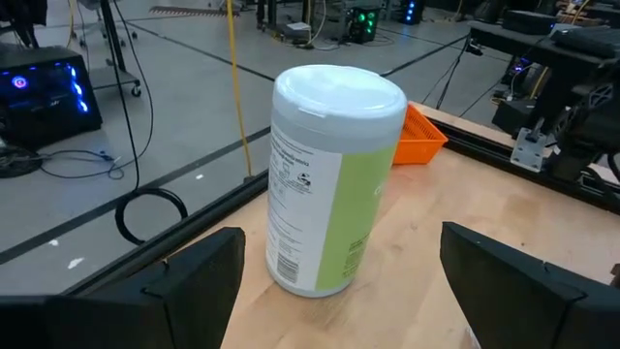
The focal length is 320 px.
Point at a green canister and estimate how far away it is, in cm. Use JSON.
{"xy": [329, 184], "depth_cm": 23.9}
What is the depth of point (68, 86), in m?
1.877
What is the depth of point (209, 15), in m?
5.075
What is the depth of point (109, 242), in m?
1.371
